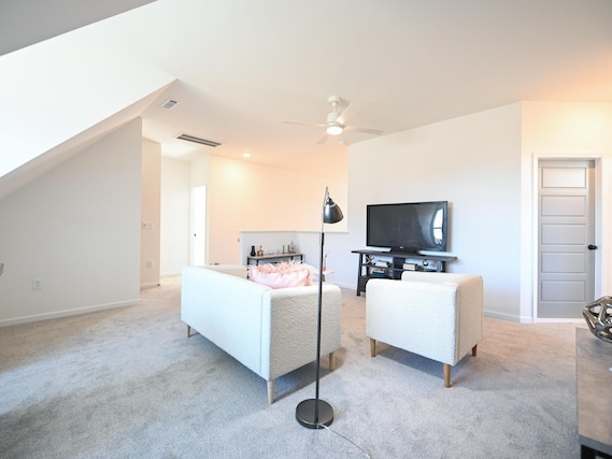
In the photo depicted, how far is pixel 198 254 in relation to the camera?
6378mm

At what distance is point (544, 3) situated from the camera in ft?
6.33

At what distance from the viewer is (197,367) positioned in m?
2.16

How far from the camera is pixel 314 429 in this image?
151 cm

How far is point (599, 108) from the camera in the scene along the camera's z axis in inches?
132

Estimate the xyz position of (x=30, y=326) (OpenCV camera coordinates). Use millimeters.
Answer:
(-2952, 1034, 2945)

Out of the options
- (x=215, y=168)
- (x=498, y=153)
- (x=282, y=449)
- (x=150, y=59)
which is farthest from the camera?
(x=215, y=168)

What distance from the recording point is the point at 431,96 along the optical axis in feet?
10.8

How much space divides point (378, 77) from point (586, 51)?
1718 millimetres

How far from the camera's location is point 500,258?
3566 mm

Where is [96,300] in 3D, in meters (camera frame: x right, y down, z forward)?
(-2.68, 0.90, 3.52)

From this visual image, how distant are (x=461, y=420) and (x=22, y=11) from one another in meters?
2.81

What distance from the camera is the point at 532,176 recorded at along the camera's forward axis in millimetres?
3436

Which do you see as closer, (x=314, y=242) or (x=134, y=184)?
(x=134, y=184)

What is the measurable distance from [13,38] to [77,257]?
9.81 ft

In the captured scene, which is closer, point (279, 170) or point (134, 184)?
point (134, 184)

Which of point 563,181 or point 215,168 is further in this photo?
point 215,168

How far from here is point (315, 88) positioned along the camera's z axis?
3.07 metres

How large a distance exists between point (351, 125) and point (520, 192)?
7.72 feet

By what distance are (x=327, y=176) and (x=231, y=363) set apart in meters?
6.80

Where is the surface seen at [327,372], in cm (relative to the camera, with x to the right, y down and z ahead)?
(16, 109, 213)

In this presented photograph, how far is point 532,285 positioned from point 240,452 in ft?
12.1

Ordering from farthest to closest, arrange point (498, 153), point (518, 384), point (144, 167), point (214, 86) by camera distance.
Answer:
1. point (144, 167)
2. point (498, 153)
3. point (214, 86)
4. point (518, 384)
